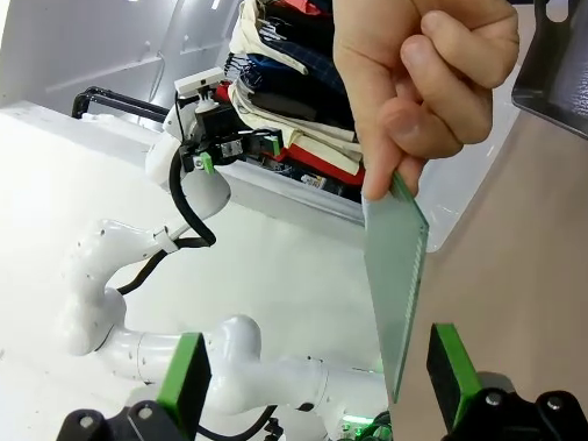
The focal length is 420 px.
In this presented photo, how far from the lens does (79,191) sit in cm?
187.7

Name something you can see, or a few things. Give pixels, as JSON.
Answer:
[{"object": "PCB", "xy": [398, 271]}]

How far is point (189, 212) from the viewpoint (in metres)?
0.657

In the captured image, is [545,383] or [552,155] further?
[552,155]

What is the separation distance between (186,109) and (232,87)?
128.6 centimetres

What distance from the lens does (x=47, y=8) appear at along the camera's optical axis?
1780mm

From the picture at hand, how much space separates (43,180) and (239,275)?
112.8 cm

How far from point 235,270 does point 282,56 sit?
1022 mm

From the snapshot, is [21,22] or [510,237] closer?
[510,237]

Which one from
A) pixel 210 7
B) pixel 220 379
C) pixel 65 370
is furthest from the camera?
pixel 210 7

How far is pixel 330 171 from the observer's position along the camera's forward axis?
6.603ft

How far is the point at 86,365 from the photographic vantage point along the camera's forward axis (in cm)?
249.8

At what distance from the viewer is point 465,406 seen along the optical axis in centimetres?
9.4

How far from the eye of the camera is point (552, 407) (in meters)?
0.083

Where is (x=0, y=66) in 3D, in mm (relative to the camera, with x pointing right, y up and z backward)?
(-1477, 759, -1630)

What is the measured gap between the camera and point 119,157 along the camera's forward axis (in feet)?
5.906

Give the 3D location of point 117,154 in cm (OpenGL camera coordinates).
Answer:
(-82.1, 30.6, -181.8)

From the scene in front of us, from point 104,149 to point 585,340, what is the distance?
1.961 meters
